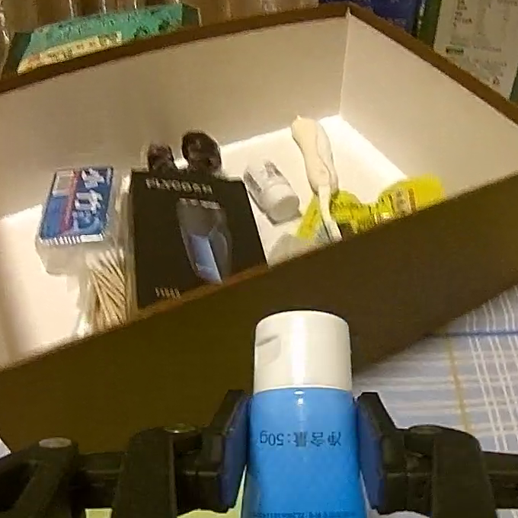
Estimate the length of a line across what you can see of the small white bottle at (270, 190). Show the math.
Actual size ≈ 4.8 cm
Edges: (256, 167), (290, 222)
Size in pixels = √((290 - 256)² + (222 - 167)²) = 65 px
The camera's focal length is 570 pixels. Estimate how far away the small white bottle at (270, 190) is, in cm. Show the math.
Distance = focal length · actual size / size in pixels = 570 · 4.8 / 65 = 42.1 cm
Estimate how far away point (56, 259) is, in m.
0.36
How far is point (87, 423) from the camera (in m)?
0.23
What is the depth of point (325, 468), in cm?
13.0
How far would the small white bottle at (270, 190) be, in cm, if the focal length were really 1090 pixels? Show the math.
Distance = focal length · actual size / size in pixels = 1090 · 4.8 / 65 = 80.5 cm
